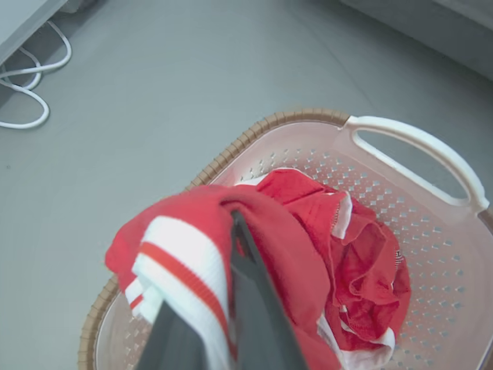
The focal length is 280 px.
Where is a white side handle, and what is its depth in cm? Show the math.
Location: (373, 124)
Opposite edges: (357, 117), (485, 197)
Span in the image = √((485 - 357)² + (197 - 117)²) = 151 px
True span ≈ 10.4 cm
Depth = focal length × true span / span in the image = 280 × 10.4 / 151 = 19.3 cm
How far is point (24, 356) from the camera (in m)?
0.358
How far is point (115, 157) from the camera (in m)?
0.420
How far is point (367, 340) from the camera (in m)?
0.260
